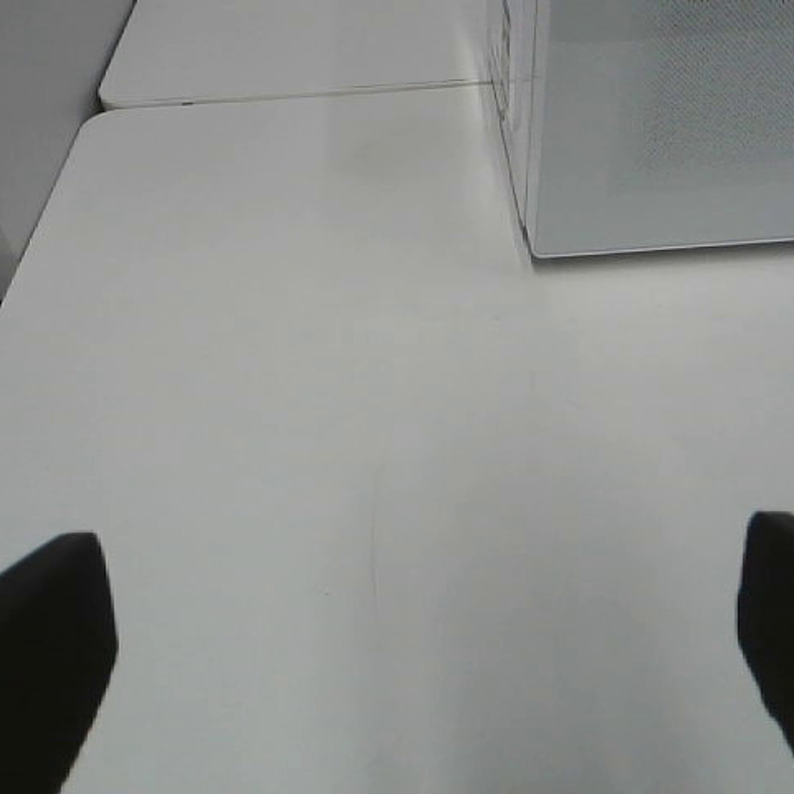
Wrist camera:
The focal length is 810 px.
Find: distance between gripper tips and the microwave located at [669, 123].
A: 90.4 centimetres B: 42.1 centimetres
Answer:
B
